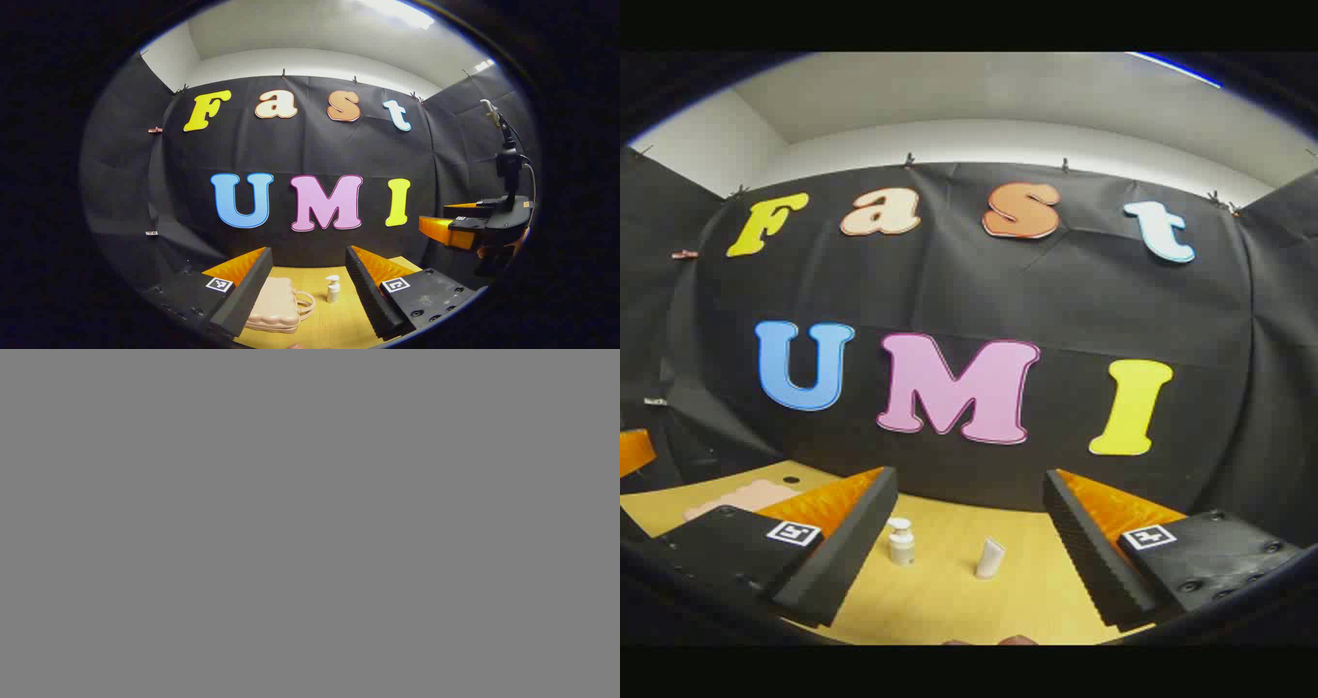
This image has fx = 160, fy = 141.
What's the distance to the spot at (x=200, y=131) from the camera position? 70.7 centimeters
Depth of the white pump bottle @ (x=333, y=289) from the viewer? 42.4 centimeters
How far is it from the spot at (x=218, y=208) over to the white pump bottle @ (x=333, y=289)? 69.2 centimeters
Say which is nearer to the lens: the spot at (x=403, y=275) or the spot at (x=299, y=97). the spot at (x=403, y=275)
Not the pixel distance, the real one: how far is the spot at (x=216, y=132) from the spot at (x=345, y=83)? 90.4 centimeters
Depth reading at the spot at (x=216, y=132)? 72.1 centimeters
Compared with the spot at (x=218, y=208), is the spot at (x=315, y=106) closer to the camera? no
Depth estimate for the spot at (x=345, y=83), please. 88.2 centimeters
